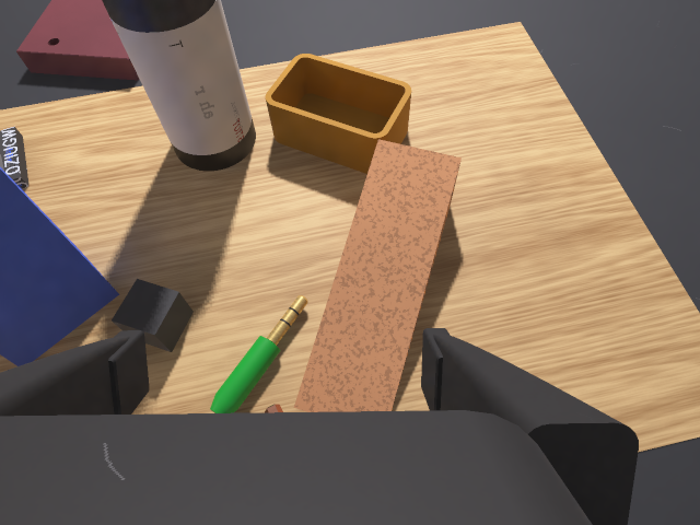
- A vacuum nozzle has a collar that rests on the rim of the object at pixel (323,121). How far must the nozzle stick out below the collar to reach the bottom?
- ~3 cm
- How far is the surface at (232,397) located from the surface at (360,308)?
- ~7 cm
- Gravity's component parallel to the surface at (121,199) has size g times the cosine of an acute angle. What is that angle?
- ~90°
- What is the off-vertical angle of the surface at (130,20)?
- ~0°
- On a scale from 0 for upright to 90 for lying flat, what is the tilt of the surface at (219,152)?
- ~1°
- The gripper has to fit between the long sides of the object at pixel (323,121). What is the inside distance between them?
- ~4 cm
